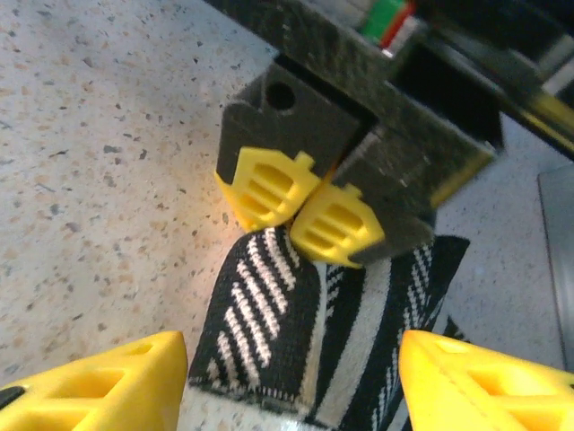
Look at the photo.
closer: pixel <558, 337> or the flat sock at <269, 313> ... The flat sock at <269, 313>
